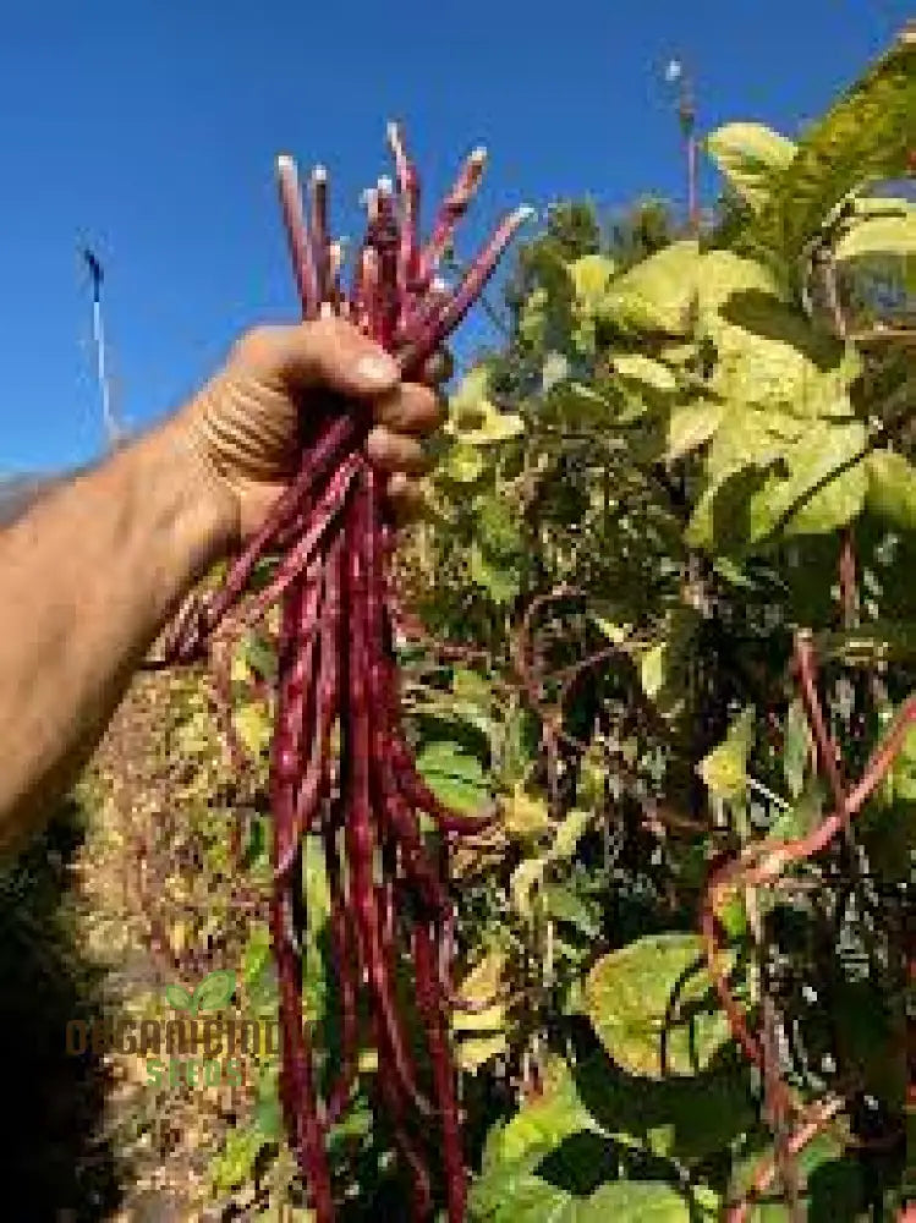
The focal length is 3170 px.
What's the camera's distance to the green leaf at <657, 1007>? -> Its depth is about 166.0 centimetres.
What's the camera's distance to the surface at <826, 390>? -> Its depth is about 148.4 centimetres.
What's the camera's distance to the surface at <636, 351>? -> Its depth is about 170.2 centimetres.
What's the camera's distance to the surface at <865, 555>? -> Its depth is about 157.8 centimetres.
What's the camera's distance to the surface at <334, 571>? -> Its depth is about 165.2 centimetres.
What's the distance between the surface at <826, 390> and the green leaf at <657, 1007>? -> ~36.3 centimetres
